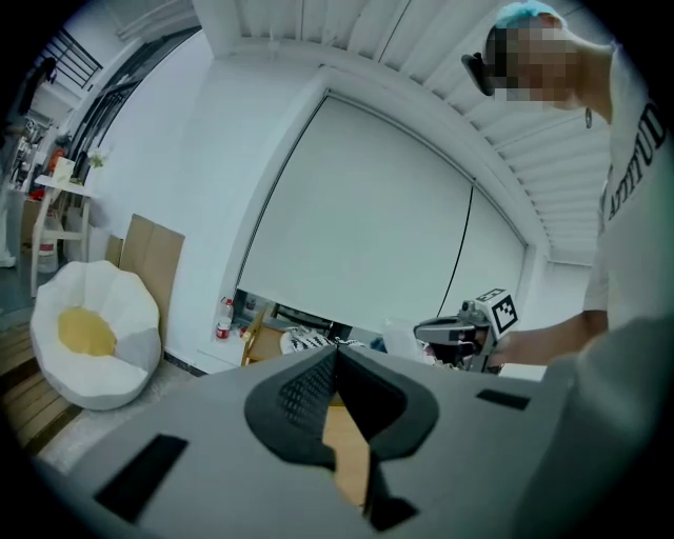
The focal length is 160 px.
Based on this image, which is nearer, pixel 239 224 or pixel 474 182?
pixel 239 224

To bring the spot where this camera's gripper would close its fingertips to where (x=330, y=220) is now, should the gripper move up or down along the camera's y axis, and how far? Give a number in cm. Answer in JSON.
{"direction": "up", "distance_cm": 42.6}

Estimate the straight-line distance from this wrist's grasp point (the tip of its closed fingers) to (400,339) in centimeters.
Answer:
20.9

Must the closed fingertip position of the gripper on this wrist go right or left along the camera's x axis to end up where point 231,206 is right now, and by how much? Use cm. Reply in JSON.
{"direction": "left", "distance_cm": 65.5}

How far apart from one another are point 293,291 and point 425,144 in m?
1.831

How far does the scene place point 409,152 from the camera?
1192 mm

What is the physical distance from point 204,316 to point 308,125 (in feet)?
5.318

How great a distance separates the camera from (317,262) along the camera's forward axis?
3.836 ft

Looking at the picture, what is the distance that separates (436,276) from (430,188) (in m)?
0.826

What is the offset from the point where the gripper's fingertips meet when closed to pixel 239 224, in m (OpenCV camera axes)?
(-0.594, -0.326, 0.727)

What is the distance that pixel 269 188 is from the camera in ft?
3.289

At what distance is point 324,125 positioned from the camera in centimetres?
104.5

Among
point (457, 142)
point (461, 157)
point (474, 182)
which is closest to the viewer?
point (457, 142)

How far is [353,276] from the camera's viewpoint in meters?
1.230

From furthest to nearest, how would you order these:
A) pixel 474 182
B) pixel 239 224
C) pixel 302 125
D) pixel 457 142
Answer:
pixel 474 182, pixel 457 142, pixel 302 125, pixel 239 224

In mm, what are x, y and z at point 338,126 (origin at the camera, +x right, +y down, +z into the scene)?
(0, -1204, 1063)

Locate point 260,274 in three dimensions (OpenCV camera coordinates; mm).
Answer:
(-573, 26, 1102)

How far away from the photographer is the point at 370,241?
122.2 cm

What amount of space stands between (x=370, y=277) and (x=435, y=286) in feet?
2.286

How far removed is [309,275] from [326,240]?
11.43 inches

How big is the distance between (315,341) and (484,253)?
205.0cm

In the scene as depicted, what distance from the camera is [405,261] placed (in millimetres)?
1298

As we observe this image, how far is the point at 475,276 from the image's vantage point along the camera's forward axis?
1.480 m

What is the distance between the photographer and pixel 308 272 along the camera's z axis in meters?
1.165

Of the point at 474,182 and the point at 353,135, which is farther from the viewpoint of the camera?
the point at 474,182

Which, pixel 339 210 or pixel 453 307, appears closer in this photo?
pixel 339 210

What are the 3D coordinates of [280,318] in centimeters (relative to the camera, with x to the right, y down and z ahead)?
(-67.3, 55.7, 175.1)
